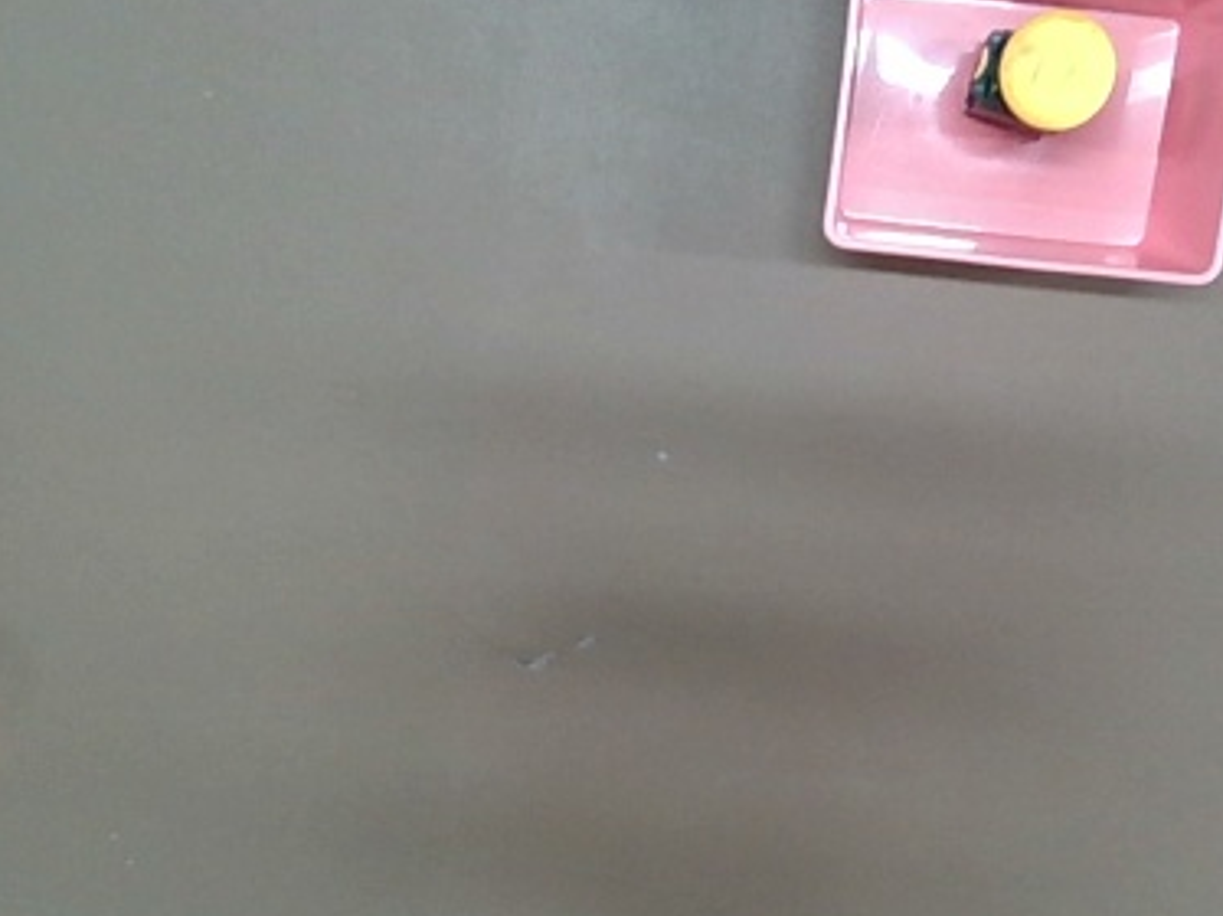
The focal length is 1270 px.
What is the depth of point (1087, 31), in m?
0.423
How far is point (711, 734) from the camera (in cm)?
57.6
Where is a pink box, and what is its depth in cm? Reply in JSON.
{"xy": [1110, 197], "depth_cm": 51.3}
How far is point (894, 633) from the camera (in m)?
0.563
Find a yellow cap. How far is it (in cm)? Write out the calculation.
Location: (1061, 67)
Endpoints: (1057, 11), (1057, 129)
Size in the image = 129 − 11 = 118 px
Real size ≈ 3.8 cm
Distance = focal length × real size ÷ size in the image = 1270 × 3.8 ÷ 118 = 40.9 cm
